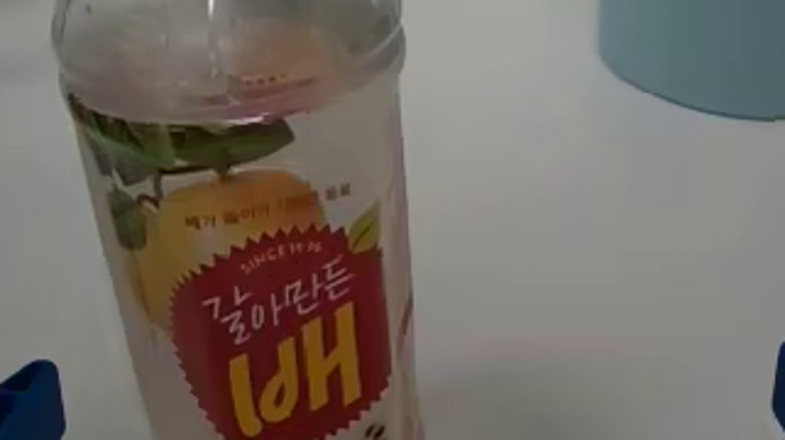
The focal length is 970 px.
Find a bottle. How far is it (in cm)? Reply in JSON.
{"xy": [228, 69], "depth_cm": 16.5}
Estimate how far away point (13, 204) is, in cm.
39.8
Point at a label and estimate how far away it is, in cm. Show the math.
Location: (265, 314)
Endpoints: (131, 347), (409, 326)
Size in pixels = sqrt((409 - 131)**2 + (347 - 326)**2) = 279 px
Physical size ~ 6.0 cm
Depth = focal length * physical size / size in pixels = 970 * 6.0 / 279 = 20.9 cm
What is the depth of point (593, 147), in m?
0.41
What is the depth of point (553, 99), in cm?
45.3
